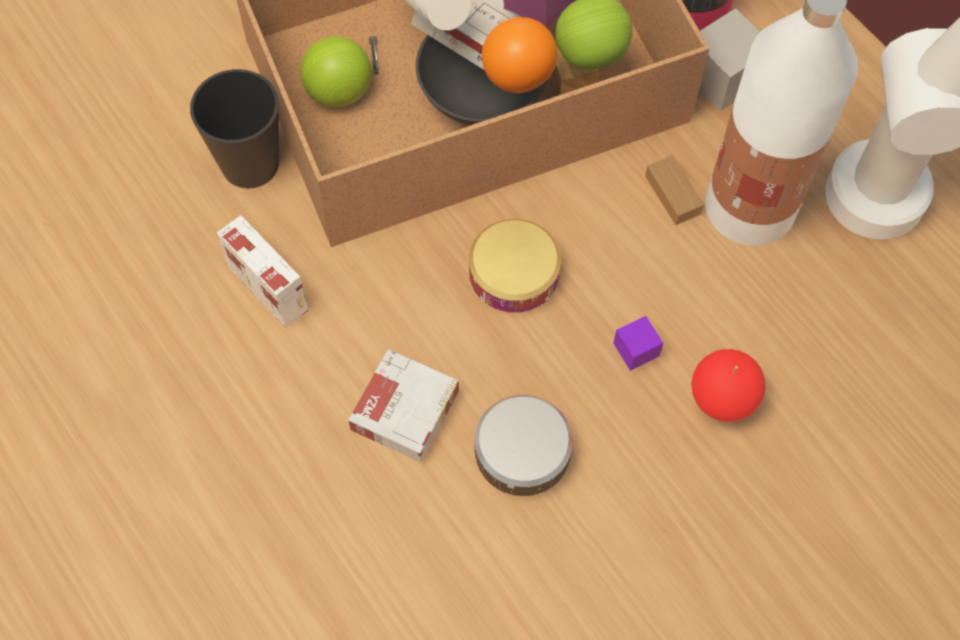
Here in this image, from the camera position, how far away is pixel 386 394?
3.944ft

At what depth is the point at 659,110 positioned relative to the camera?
4.310 feet

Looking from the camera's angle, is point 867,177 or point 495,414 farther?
point 867,177

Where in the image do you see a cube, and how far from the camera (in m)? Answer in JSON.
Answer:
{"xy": [638, 343], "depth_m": 1.220}

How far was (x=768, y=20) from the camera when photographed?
55.64 inches

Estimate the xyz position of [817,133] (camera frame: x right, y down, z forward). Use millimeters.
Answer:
(280, -155, 1131)

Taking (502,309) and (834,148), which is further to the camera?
(834,148)

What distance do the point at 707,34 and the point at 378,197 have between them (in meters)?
0.37

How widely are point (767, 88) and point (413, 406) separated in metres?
0.40

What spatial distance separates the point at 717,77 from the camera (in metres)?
1.33

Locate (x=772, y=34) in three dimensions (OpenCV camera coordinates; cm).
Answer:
(23.4, -22.8, 108.9)

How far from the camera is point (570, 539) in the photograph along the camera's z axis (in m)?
1.17

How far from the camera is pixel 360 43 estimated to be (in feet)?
4.57

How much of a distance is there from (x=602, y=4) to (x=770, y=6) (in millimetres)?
255

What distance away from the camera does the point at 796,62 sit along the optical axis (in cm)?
107.0

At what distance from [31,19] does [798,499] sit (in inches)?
35.57

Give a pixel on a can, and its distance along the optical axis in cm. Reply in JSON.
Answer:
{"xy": [514, 265], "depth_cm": 124.9}

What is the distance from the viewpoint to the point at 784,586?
1158mm
